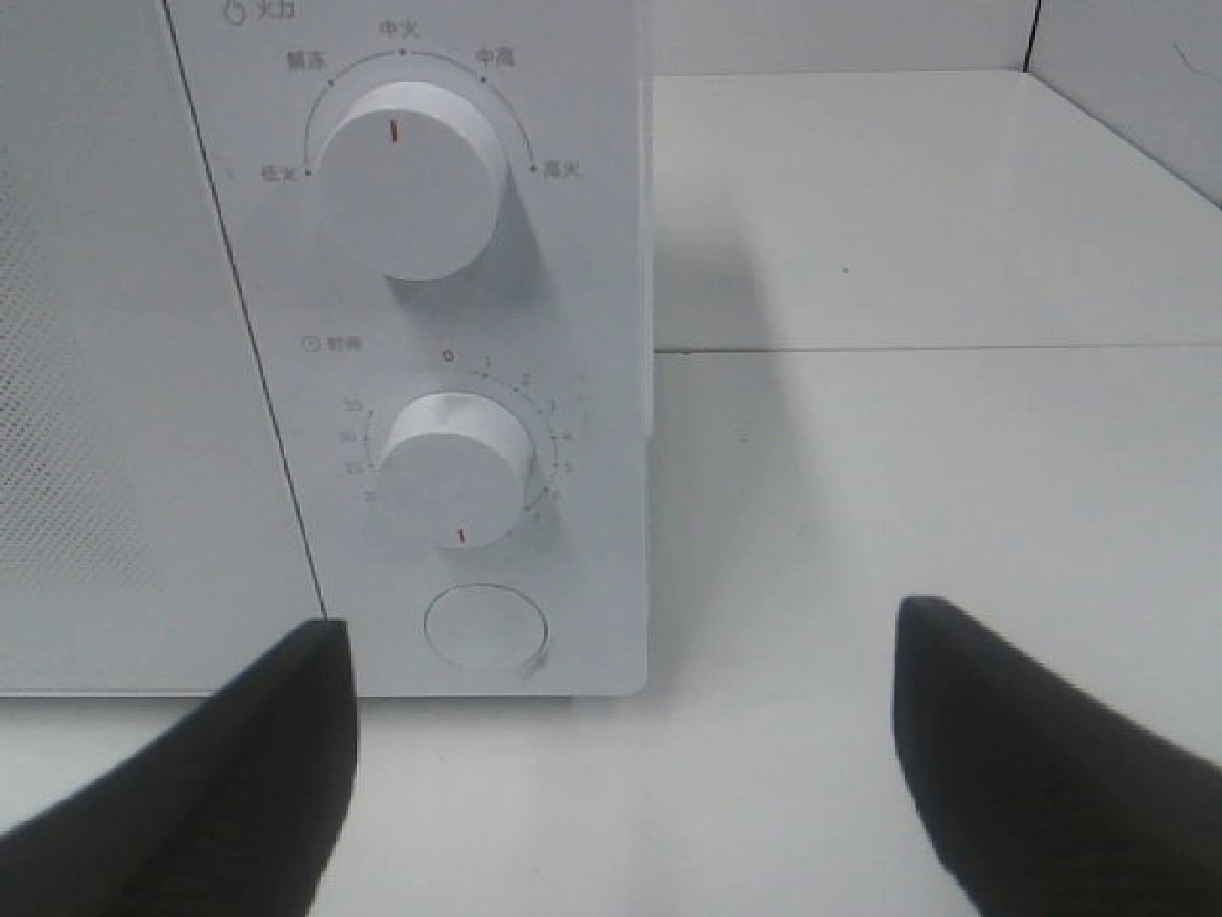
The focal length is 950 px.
Set the gripper width for the round button: how wide is it? Report lengths in cm. No need to be exact. Digits only. 4
Find the distance between the round button and the camera. Report lengths in cm. No need to be exact. Digits only. 28
